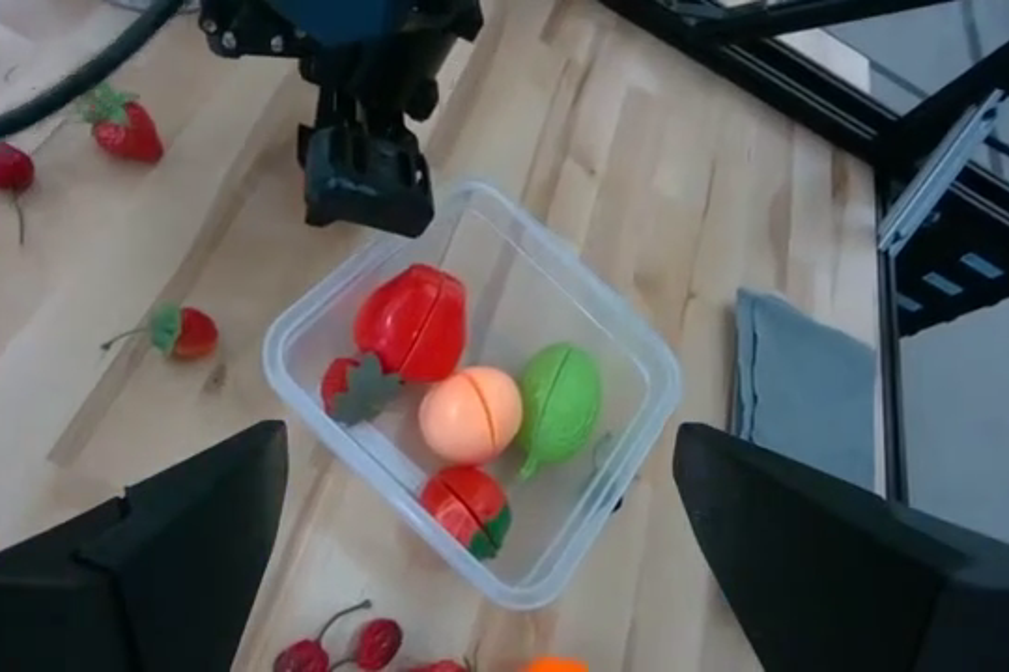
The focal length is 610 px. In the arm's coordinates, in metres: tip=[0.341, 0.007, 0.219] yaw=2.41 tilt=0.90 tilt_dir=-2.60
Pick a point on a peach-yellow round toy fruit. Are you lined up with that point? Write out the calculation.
Peach-yellow round toy fruit: at (471, 407)
Where the gripper would land if it went straight down: (300, 583)
Error right in the image ≈ 0.065 m
Error up in the image ≈ 0.074 m
Image right, in the arm's axes = (cos(yaw), sin(yaw)) = (cos(2.41), sin(2.41)) = (-0.744, 0.668)
Image up, in the arm's axes = (-sin(yaw), cos(yaw)) = (-0.668, -0.744)
Move = error right × image right + error up × image up = 0.065 × (-0.744, 0.668) + 0.074 × (-0.668, -0.744) = (-0.098, -0.012) m
New position = tip + move = (0.341, 0.007) + (-0.098, -0.012) = (0.243, -0.005) m
Distance to move = √((-0.098)² + (-0.012)²) = 0.099 m
Lined up (within 0.02 m)? 0.099 ≥ 0.02, so no
